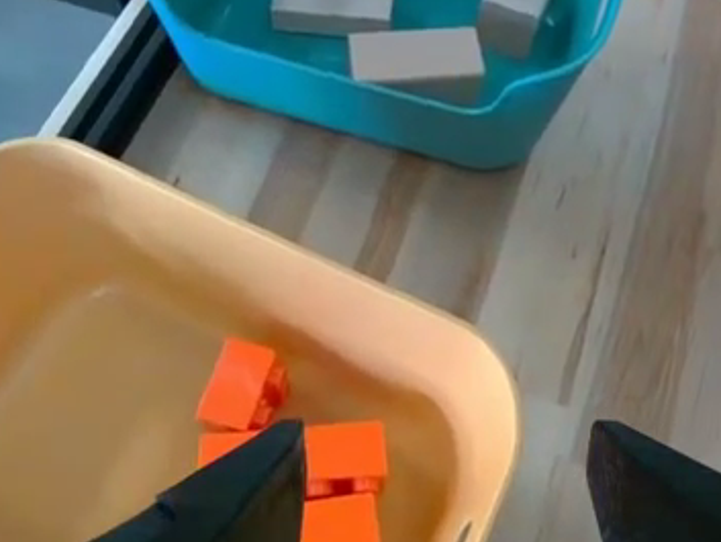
Right now, the orange bin located at (x=47, y=354) is 222mm from the gripper tips.
